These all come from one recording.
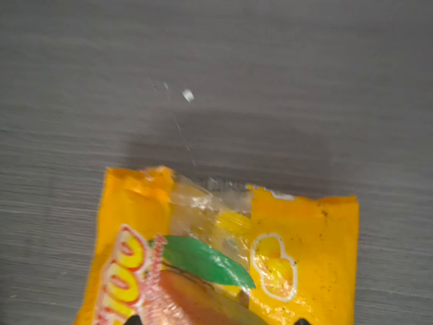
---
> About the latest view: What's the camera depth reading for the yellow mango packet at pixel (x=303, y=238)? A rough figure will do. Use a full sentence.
Looking through the camera, the yellow mango packet at pixel (x=303, y=238) is about 136 millimeters away.
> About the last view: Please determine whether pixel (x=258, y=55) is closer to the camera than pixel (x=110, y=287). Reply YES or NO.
NO.
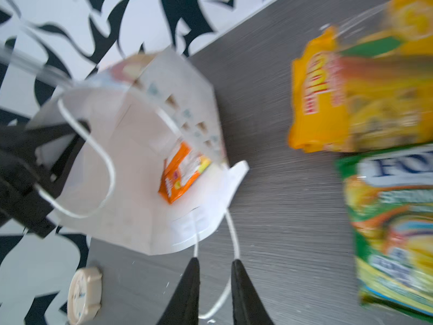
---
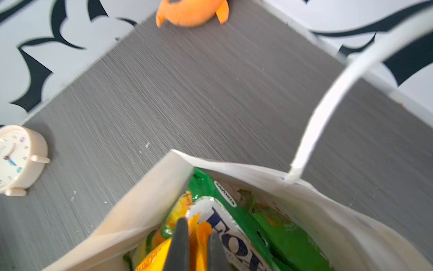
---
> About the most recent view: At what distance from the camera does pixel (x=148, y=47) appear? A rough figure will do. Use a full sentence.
The z-distance from the camera to pixel (x=148, y=47) is 470 millimeters.
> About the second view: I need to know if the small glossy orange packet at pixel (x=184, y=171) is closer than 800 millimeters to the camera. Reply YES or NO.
YES.
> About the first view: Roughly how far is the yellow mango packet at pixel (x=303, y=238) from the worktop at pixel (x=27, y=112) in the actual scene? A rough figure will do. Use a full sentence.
The yellow mango packet at pixel (x=303, y=238) and the worktop at pixel (x=27, y=112) are 230 millimeters apart.
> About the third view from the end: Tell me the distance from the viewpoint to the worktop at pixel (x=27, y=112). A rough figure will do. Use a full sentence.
The worktop at pixel (x=27, y=112) appears at a camera distance of 215 millimeters.
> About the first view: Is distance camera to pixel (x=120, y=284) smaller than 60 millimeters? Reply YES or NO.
NO.
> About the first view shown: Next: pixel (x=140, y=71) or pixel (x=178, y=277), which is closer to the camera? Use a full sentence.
From the camera's viewpoint, the closer of pixel (x=140, y=71) and pixel (x=178, y=277) is pixel (x=178, y=277).
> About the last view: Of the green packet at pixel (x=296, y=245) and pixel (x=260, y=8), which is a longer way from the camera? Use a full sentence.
Comparing how far the green packet at pixel (x=296, y=245) and pixel (x=260, y=8) are from the camera, the farther is pixel (x=260, y=8).
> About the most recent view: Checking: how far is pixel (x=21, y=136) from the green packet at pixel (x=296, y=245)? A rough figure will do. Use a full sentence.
The Euclidean distance from pixel (x=21, y=136) to the green packet at pixel (x=296, y=245) measures 514 millimeters.
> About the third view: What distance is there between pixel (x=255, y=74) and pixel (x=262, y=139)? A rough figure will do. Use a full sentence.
A straight line from pixel (x=255, y=74) to pixel (x=262, y=139) would be 128 millimeters long.
